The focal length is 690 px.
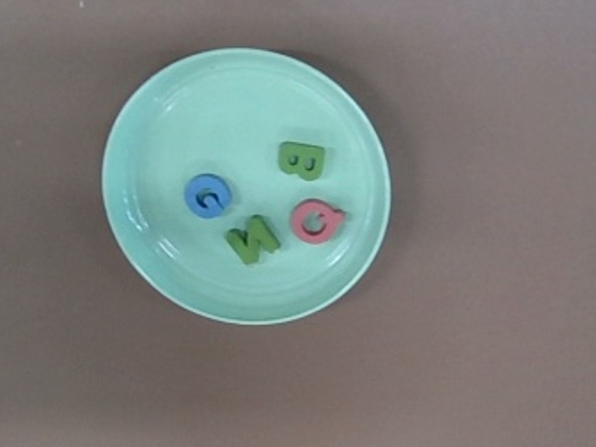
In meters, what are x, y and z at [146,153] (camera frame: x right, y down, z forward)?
(-0.105, -0.049, 0.498)

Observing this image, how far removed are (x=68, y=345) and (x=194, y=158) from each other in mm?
190

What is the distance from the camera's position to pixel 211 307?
0.52 m

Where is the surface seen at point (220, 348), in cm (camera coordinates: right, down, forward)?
(-6.0, 9.9, 55.2)

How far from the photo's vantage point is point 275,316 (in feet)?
1.68

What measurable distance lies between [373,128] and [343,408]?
238 mm

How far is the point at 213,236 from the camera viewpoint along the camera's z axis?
0.52 metres

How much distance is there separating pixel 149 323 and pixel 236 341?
69 millimetres

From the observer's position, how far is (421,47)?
1.507ft

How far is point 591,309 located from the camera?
19.88 inches

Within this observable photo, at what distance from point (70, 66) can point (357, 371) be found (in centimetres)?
30.8

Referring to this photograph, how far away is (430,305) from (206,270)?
171 mm

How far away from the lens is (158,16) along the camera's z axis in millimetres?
474

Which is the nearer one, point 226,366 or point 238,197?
point 238,197

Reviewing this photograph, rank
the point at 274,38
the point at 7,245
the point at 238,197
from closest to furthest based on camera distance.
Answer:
the point at 274,38, the point at 238,197, the point at 7,245

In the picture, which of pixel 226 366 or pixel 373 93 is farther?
pixel 226 366

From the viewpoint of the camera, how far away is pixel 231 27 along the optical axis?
471 millimetres

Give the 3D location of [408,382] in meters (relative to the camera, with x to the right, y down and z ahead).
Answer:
(0.089, 0.128, 0.543)

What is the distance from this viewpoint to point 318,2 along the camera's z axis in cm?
45.8

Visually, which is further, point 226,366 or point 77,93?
point 226,366

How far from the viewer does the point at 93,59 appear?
489 millimetres

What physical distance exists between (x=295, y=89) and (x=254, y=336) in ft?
0.64

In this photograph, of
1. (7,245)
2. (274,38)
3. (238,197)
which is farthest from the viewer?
(7,245)
